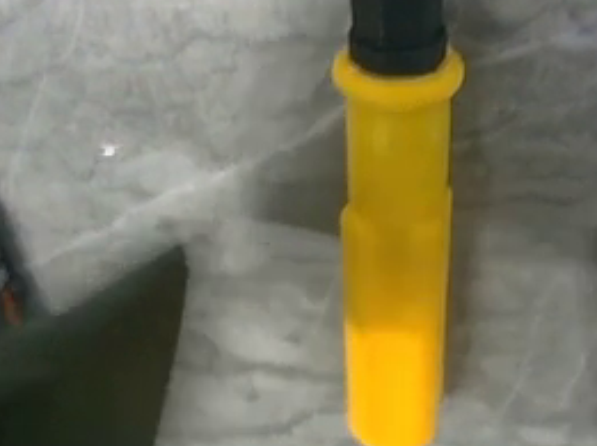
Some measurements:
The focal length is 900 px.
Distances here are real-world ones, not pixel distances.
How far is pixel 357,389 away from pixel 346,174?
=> About 0.039 m
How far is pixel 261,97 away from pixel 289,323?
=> About 0.049 m
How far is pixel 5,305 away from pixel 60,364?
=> About 0.092 m
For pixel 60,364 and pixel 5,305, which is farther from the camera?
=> Pixel 5,305
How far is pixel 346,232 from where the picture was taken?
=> About 0.146 m
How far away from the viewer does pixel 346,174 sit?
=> About 0.156 m
